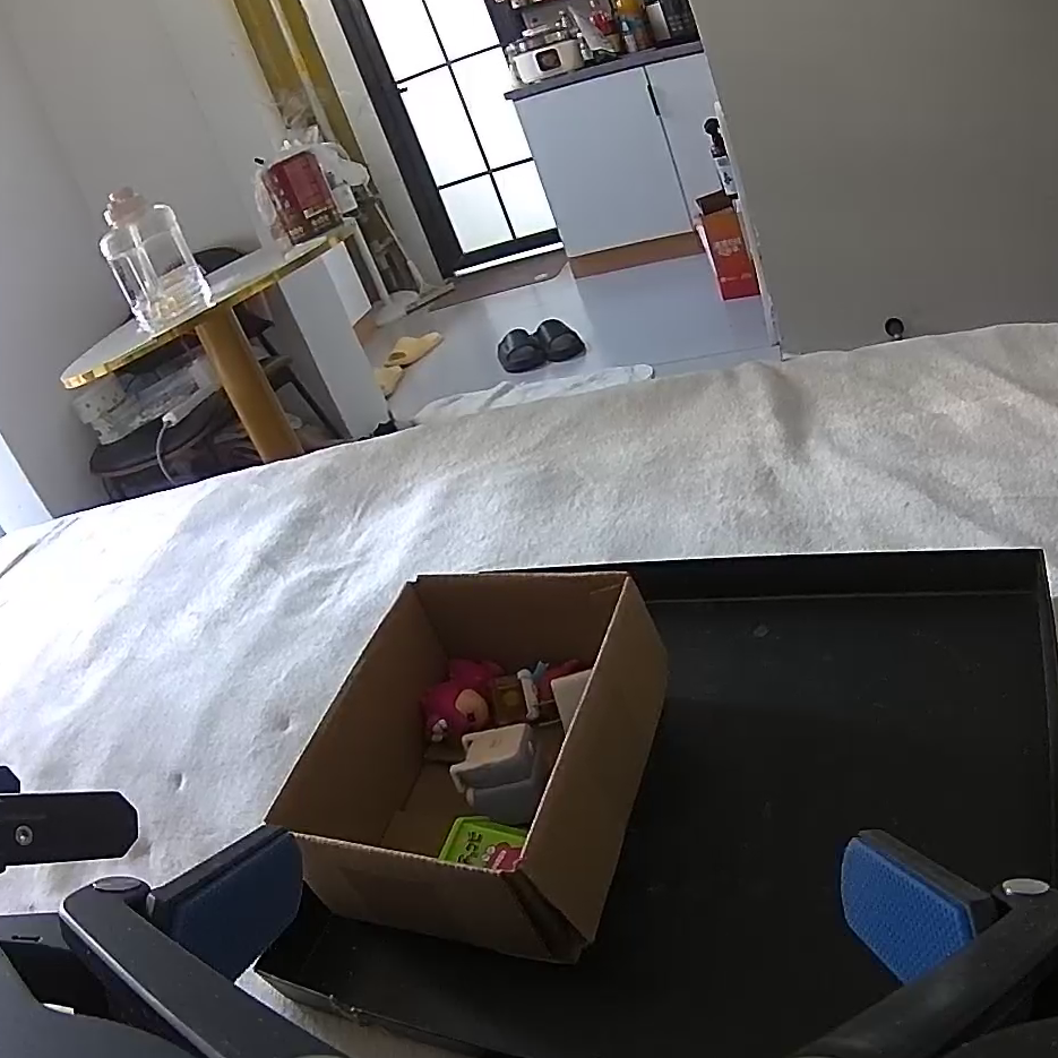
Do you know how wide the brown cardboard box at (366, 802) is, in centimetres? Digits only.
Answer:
17.7
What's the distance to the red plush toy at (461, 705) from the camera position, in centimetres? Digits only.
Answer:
51.7
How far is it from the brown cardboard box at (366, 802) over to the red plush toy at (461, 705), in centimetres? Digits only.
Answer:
8.4
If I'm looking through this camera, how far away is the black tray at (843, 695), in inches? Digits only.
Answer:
18.9
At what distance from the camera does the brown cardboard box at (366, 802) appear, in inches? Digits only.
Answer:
19.0
